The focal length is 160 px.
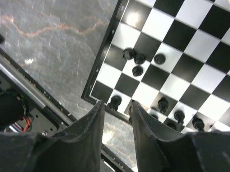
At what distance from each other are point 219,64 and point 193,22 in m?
0.07

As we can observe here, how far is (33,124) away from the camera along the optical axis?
13.16 inches

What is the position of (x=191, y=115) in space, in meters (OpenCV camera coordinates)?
(0.116, 0.044, 0.229)

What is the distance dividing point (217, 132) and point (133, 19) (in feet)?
0.66

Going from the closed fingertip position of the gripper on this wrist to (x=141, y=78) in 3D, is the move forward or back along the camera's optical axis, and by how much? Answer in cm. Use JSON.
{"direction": "forward", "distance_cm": 8.2}

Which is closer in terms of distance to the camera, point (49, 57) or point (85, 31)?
point (85, 31)

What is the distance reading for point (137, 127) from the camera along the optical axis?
9.7 cm

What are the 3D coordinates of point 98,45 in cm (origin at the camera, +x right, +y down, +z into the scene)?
(-2.7, -6.5, 25.0)

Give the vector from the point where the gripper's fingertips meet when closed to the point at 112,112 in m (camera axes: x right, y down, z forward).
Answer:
(-0.006, 0.027, 0.116)

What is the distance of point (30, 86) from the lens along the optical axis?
12.50 inches

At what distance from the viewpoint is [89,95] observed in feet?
0.87

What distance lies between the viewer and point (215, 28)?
18.5cm

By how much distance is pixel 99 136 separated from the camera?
106 millimetres

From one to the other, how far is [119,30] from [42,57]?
0.16 metres

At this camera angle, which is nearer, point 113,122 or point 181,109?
point 181,109

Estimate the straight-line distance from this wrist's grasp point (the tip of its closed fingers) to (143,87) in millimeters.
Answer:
96

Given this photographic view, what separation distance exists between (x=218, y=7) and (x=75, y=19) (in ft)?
0.65

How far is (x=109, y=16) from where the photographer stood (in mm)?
231

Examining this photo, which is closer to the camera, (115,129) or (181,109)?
(181,109)

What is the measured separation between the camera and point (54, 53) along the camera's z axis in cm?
27.6

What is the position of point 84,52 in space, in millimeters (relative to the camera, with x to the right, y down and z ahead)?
(-51, -56, 260)

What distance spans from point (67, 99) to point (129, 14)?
0.19 metres

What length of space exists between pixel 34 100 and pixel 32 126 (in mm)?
61

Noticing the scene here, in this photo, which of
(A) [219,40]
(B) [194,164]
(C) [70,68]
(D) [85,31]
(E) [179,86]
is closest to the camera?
(B) [194,164]

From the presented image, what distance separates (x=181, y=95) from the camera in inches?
8.80

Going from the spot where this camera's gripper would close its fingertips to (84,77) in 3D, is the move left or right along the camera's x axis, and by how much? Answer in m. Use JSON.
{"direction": "left", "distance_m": 0.057}

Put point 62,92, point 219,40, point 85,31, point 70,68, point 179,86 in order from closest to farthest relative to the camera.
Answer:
1. point 219,40
2. point 179,86
3. point 85,31
4. point 70,68
5. point 62,92
